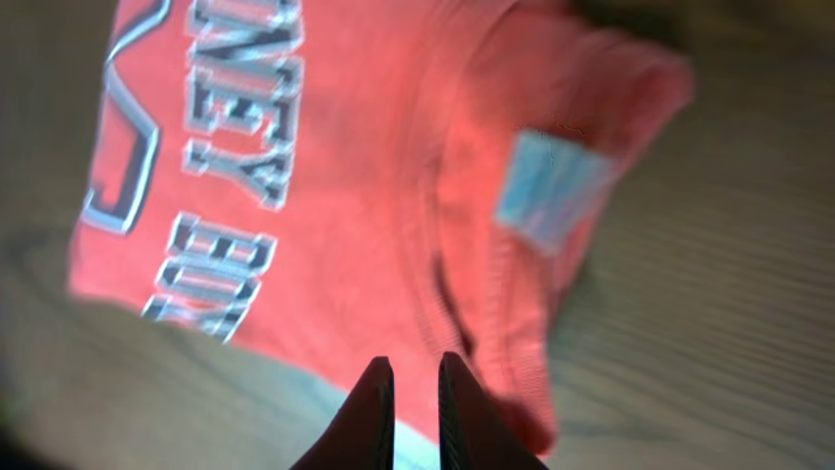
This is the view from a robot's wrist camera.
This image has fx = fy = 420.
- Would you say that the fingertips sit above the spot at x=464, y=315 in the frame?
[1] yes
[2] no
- 2
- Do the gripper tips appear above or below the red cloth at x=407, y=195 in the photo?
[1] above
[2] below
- 2
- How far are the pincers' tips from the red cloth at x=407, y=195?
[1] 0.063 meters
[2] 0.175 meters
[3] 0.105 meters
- 3
